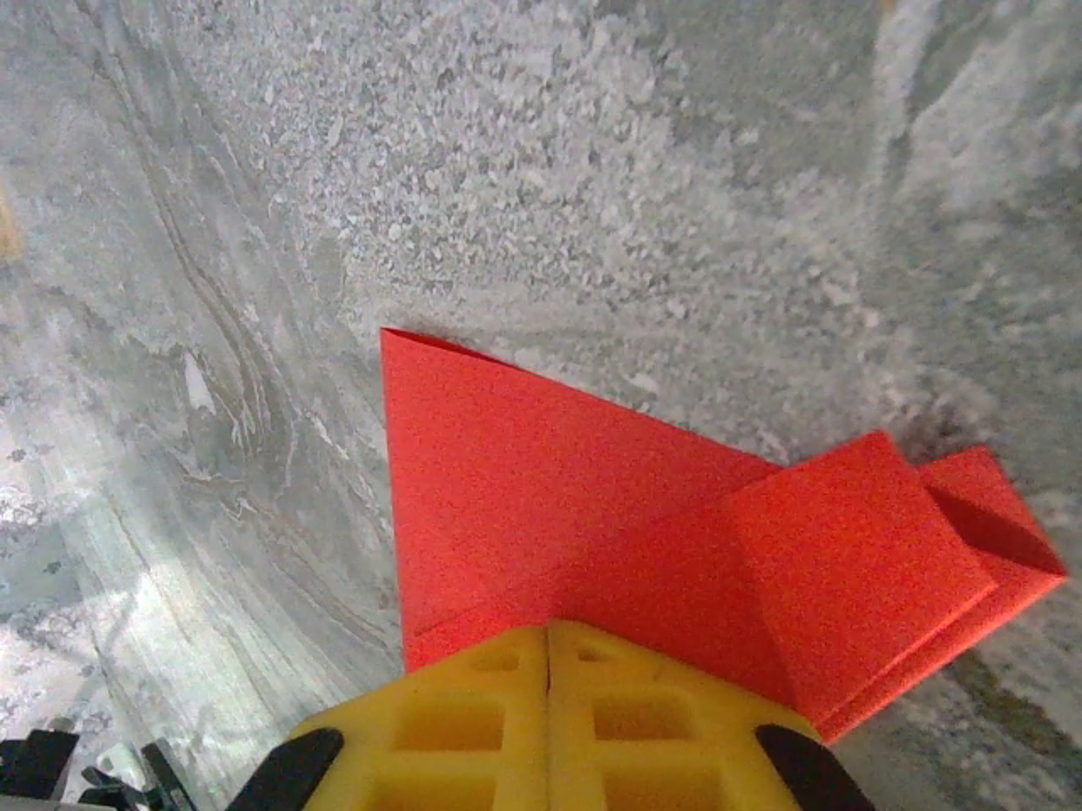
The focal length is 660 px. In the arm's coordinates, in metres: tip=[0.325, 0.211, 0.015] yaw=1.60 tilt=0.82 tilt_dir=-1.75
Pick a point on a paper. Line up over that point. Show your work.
Paper: pixel (558, 490)
Going straight down, the gripper lands at: (562, 648)
Offset right in the picture: about 0.002 m
Offset up in the picture: about 0.026 m
Picture right, in the arm's axes = (cos(yaw), sin(yaw)) = (cos(1.60), sin(1.60)) = (-0.029, 1.000)
Picture up, in the arm's axes = (-sin(yaw), cos(yaw)) = (-1.000, -0.029)
Move = offset right * picture right + offset up * picture up = 0.002 * (-0.029, 1.000) + 0.026 * (-1.000, -0.029) = (-0.026, 0.001) m
Target = tip + move = (0.325, 0.211) + (-0.026, 0.001) = (0.299, 0.212) m
Length of the move = sqrt((-0.026)^2 + 0.001^2) = 0.026 m
Lined up before moving (within 0.02 m)? 0.026 >= 0.02, so no
